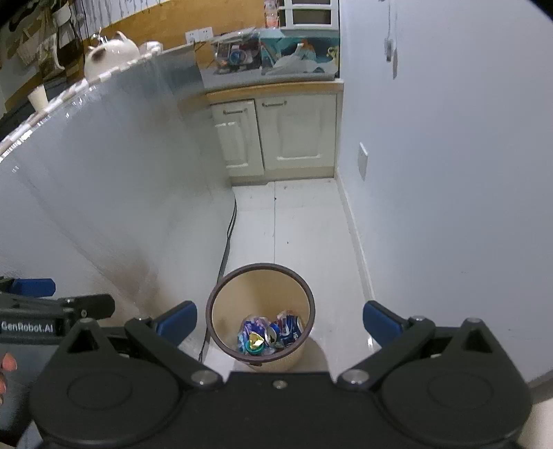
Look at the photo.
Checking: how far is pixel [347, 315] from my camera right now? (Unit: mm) 789
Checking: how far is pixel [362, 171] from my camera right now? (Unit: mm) 810
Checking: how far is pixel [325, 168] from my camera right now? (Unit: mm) 1218
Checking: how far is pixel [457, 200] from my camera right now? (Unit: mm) 319
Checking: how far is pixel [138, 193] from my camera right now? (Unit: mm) 455
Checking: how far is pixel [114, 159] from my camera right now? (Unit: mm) 374
